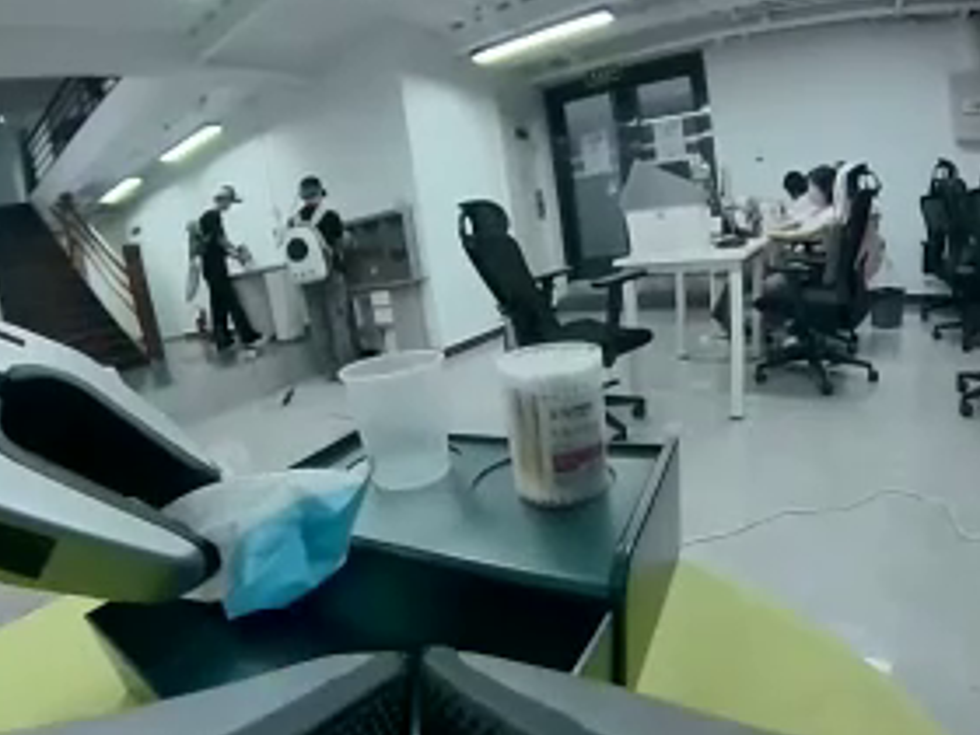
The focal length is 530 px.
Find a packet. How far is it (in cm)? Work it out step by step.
Location: (281, 533)
Edge pixels: (219, 558), (364, 481)
Size in pixels = √((364 - 219)² + (558 - 481)²) = 164 px
Real size ≈ 5.5 cm
Distance = focal length · real size / size in pixels = 530 · 5.5 / 164 = 17.8 cm
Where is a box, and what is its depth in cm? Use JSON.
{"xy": [439, 593], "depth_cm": 25.7}
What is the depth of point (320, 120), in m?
4.595
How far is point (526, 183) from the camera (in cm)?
538.6
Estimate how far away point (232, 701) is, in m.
0.084
